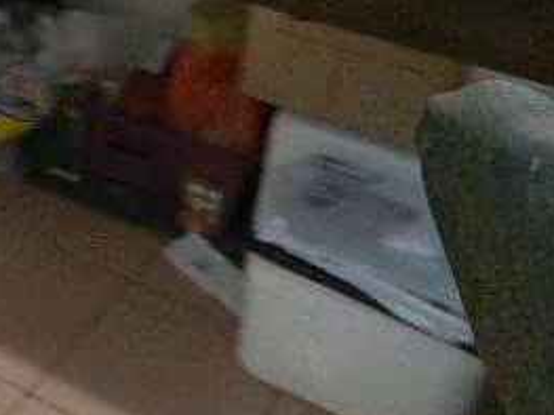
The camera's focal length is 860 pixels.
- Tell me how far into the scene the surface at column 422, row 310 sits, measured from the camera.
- 1.088m
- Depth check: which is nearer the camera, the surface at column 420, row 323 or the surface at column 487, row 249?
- The surface at column 487, row 249
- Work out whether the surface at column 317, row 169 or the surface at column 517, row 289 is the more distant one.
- The surface at column 317, row 169
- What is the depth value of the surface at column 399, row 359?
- 1.153m
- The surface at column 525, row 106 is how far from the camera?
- 0.091m
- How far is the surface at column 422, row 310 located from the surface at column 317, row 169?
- 0.264m
